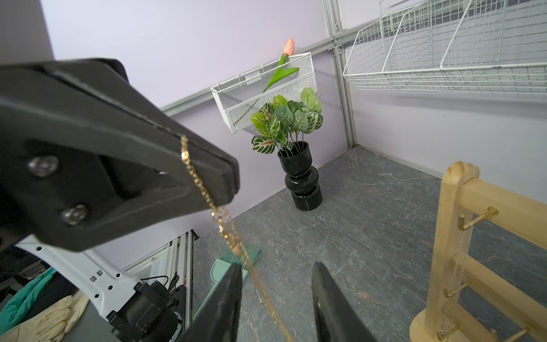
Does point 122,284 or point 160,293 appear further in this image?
point 160,293

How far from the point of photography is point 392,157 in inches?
26.31

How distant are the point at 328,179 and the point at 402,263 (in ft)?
1.084

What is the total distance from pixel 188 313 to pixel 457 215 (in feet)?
1.714

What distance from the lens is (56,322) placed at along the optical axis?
1.651 ft

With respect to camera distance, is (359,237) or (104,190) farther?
(359,237)

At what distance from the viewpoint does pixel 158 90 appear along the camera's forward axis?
517mm

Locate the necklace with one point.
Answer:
(204, 189)

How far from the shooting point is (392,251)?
0.405 metres

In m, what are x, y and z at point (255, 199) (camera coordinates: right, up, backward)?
(-0.072, -0.118, -0.721)

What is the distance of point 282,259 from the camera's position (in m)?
0.478

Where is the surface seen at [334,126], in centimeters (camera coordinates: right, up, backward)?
(24.3, 15.1, -77.5)

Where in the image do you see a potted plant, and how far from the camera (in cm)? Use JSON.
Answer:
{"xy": [288, 118], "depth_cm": 48.9}

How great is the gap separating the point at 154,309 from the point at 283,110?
0.462 metres

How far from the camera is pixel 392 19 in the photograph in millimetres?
451

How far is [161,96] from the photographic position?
523mm

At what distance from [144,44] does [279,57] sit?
1.203 ft

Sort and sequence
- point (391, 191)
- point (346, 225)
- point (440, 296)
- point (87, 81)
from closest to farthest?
point (87, 81), point (440, 296), point (346, 225), point (391, 191)

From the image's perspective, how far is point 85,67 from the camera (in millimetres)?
66
